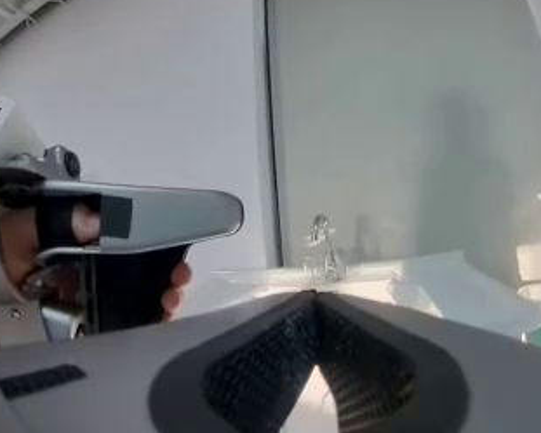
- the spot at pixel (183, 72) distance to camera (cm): 106.3
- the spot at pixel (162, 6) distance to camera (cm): 107.8
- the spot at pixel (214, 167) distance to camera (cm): 105.6
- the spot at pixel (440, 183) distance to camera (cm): 94.0
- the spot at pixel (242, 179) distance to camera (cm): 102.9
